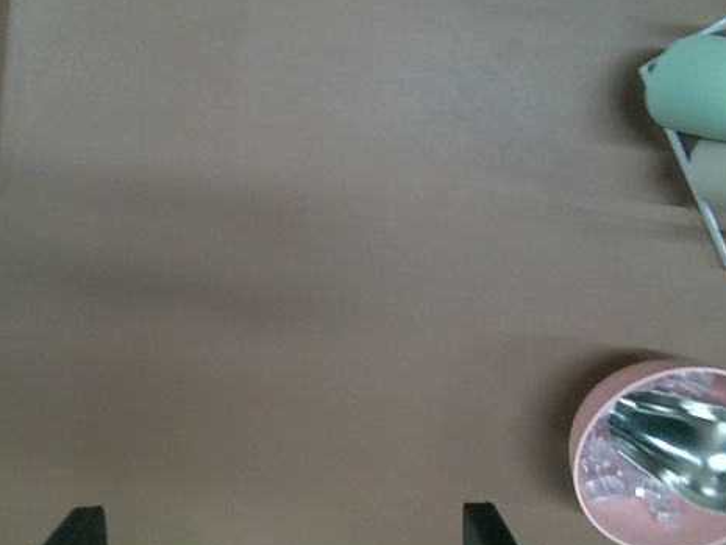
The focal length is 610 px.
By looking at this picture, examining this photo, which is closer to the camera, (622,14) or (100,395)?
(622,14)

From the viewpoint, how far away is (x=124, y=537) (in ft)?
2.276

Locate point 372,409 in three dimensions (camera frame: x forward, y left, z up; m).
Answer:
(0.657, -0.010, -0.150)

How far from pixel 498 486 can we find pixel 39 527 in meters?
0.545

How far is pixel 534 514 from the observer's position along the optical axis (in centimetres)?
68.7

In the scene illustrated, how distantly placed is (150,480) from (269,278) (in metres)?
0.282

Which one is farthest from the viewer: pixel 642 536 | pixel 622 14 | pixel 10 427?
pixel 10 427

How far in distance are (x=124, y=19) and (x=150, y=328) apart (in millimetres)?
308

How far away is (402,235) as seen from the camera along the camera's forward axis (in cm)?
61.4

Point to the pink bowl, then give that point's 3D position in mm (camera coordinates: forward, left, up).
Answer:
(675, 534), at (618, -316, -266)

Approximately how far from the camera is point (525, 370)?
2.127ft

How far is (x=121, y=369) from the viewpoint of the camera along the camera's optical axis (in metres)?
0.645

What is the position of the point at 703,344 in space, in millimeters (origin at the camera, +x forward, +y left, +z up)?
(642, -352, -75)

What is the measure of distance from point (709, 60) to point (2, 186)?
0.648m

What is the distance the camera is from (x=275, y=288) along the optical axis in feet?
2.052

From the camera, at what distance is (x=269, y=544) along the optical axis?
696mm

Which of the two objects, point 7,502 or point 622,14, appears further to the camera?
point 7,502

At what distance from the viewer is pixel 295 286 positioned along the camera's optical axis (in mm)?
625
